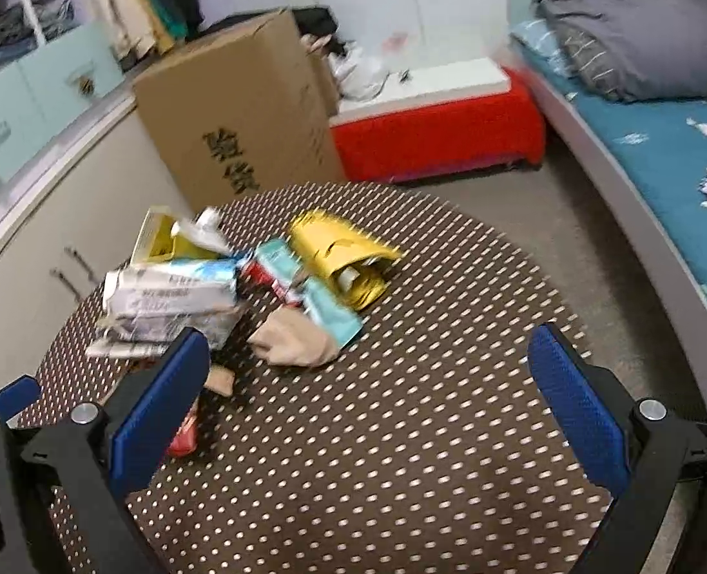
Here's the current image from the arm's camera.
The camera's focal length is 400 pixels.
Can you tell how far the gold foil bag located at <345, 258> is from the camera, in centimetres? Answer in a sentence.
The range from the camera to the gold foil bag located at <345, 258> is 29.5 centimetres.

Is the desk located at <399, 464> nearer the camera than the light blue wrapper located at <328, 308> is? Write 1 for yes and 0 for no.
1

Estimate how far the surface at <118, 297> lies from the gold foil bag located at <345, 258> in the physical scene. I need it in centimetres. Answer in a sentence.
From the gold foil bag located at <345, 258> to the surface at <118, 297> it is 18.8 centimetres.

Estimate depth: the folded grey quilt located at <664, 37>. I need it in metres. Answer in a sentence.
Looking through the camera, the folded grey quilt located at <664, 37> is about 0.710 metres away.

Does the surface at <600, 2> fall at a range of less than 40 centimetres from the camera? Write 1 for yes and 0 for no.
0

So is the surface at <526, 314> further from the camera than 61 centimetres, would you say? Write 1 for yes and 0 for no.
0

